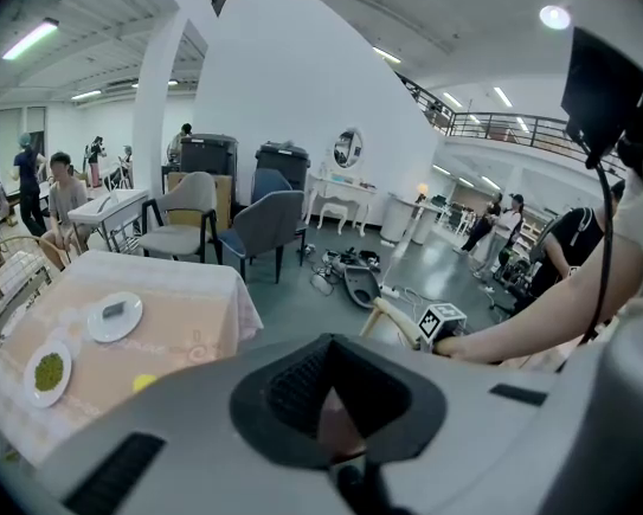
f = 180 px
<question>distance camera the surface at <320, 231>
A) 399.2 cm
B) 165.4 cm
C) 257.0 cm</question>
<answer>C</answer>
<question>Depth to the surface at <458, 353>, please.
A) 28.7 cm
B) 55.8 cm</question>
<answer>A</answer>
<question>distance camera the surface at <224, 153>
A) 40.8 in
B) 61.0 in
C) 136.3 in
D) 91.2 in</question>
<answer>B</answer>
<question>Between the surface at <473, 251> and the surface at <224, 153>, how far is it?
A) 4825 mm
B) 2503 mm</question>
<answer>A</answer>
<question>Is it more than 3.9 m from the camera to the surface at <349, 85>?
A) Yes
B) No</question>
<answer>B</answer>
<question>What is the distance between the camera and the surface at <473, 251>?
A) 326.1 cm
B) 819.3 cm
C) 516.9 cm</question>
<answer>A</answer>
